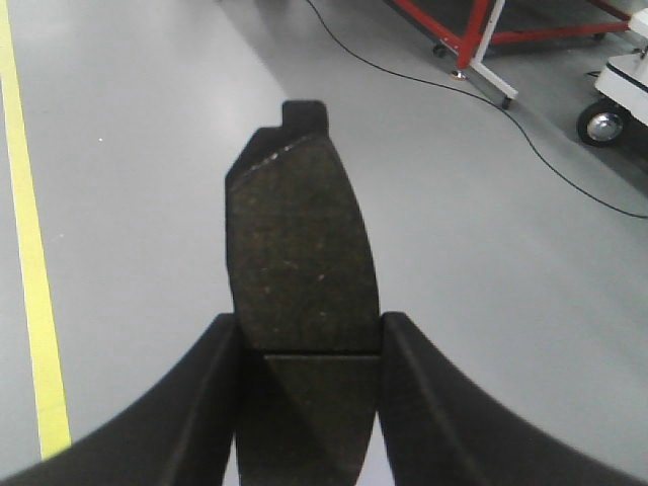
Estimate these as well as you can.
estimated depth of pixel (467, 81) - 235.1 cm
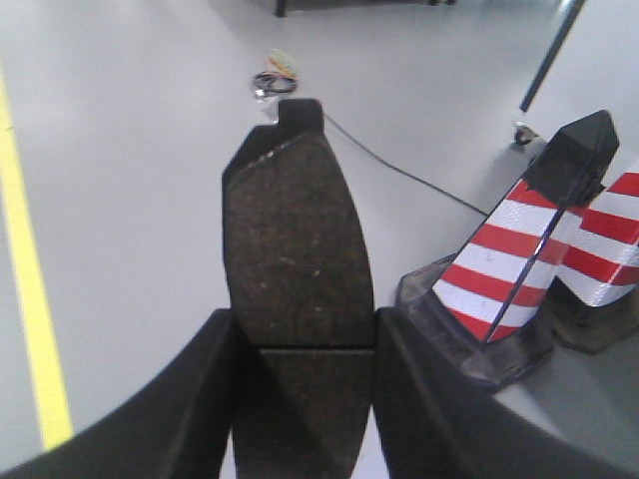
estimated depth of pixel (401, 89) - 227.2 cm
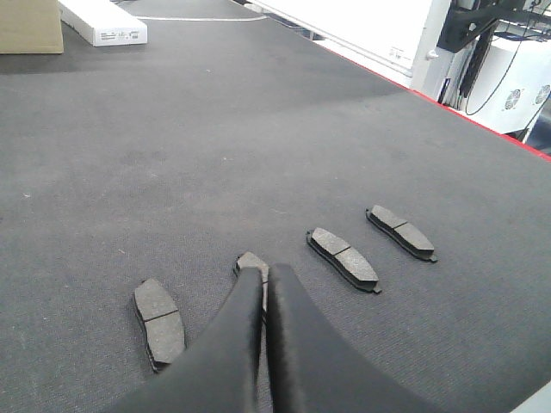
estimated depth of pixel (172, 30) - 125.6 cm
